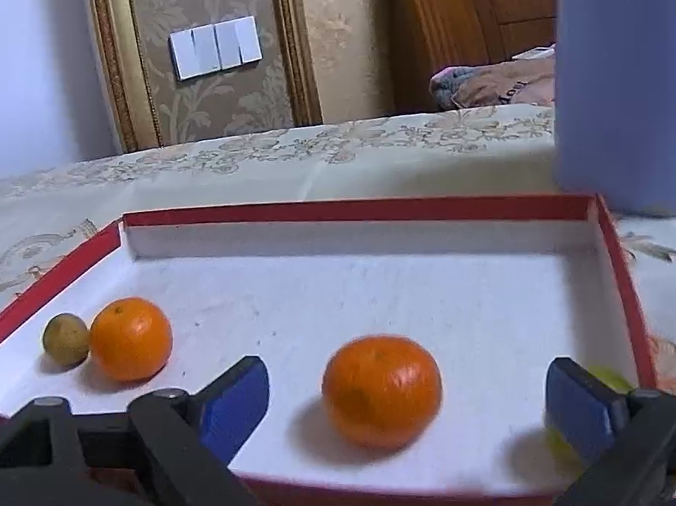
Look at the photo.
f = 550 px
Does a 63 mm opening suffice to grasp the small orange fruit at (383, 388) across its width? Yes
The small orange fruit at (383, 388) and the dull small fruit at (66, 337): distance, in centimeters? Roughly 18.1 cm.
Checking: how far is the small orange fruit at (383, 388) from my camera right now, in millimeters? Around 183 mm.
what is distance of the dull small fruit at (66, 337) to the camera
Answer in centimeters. Somewhere near 24.6 cm.
